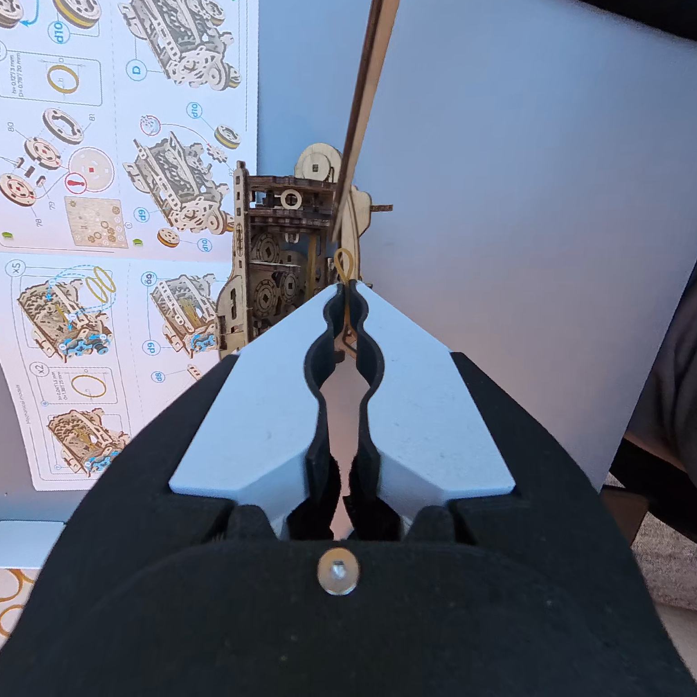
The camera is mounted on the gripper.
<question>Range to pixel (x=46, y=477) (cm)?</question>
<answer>24.1 centimetres.</answer>
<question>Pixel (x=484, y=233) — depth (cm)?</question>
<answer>22.0 centimetres.</answer>
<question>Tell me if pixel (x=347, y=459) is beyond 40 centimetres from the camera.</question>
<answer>No.</answer>
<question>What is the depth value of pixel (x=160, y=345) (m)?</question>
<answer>0.218 metres.</answer>
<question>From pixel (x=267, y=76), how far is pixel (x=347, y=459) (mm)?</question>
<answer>240 millimetres.</answer>
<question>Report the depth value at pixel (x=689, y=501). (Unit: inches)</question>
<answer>17.7 inches.</answer>
